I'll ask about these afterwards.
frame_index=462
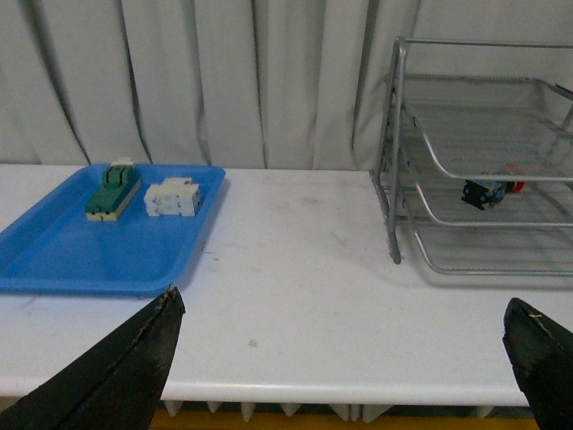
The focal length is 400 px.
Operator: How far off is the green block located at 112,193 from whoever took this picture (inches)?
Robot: Around 24.8 inches.
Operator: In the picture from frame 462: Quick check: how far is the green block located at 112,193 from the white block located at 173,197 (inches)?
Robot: Around 4.1 inches.
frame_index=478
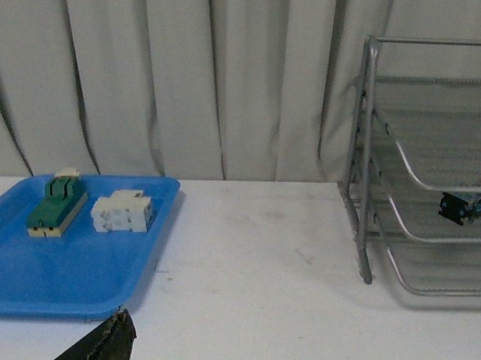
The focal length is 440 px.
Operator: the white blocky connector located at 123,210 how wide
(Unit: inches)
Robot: Around 3.3 inches.
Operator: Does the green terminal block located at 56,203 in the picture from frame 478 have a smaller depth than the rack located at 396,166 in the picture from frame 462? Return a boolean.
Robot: False
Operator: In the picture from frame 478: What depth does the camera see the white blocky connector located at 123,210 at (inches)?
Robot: Around 24.2 inches.
